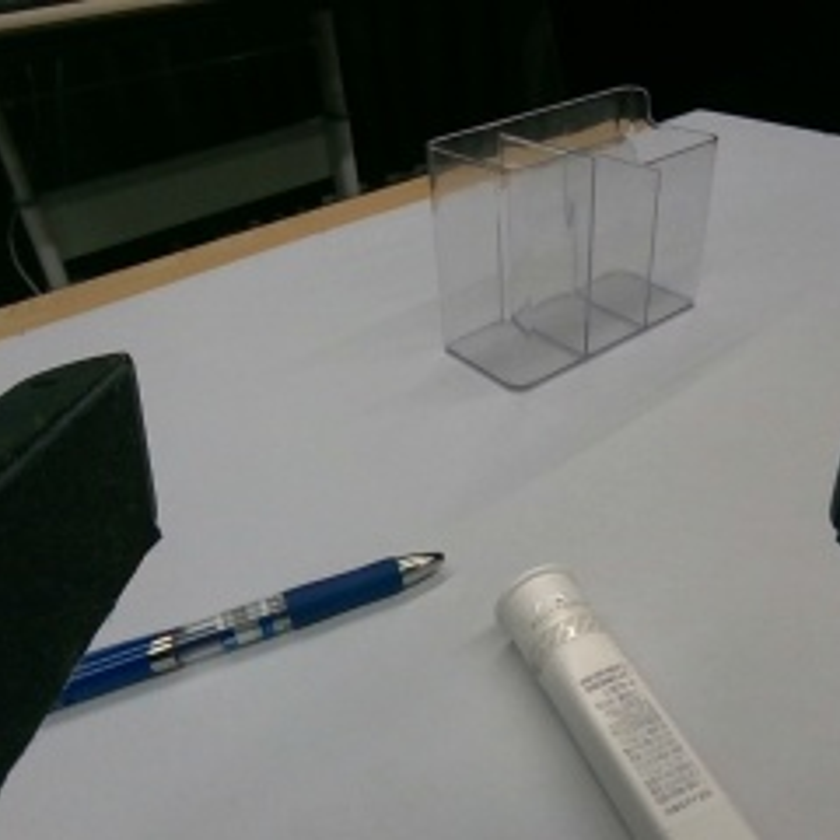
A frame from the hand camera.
| the organizer physical width | 0.122 m. |
| sensor-to-blue pen distance | 0.234 m. |
| depth at the organizer | 0.296 m. |
